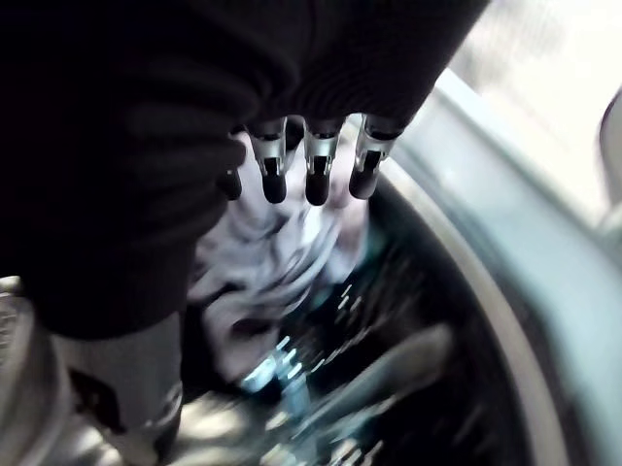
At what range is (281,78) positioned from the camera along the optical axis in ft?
0.20

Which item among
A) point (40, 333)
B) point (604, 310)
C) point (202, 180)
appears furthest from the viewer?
point (604, 310)

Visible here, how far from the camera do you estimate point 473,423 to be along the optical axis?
0.388 ft

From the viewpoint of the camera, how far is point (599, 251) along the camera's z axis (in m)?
0.13

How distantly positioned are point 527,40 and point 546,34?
0.01 meters

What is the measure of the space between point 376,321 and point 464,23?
0.367 ft

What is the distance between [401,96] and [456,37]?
18 mm

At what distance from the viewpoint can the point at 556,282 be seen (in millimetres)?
129

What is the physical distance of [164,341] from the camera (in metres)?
0.07

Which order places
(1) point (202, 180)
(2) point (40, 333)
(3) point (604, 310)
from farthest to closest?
1. (3) point (604, 310)
2. (2) point (40, 333)
3. (1) point (202, 180)

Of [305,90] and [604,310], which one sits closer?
[305,90]

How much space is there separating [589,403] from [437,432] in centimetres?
5.7

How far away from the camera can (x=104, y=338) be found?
2.68 inches

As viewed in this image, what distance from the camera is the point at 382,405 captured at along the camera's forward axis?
13.1cm

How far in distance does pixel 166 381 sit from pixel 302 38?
0.276 feet

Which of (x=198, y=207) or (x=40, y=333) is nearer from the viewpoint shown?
(x=198, y=207)

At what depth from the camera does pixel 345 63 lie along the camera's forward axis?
0.227 ft

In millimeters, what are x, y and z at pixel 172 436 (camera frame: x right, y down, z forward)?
(-39, 59, 96)

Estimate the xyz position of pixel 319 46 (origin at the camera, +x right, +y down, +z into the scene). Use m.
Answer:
(0.005, -0.041, 0.062)

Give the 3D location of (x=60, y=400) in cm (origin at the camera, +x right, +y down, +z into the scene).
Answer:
(-7.6, 4.9, 9.8)

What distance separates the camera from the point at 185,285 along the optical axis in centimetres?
7.3

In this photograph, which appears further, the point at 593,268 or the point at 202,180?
the point at 593,268

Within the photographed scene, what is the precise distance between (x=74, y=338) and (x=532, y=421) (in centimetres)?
15.0
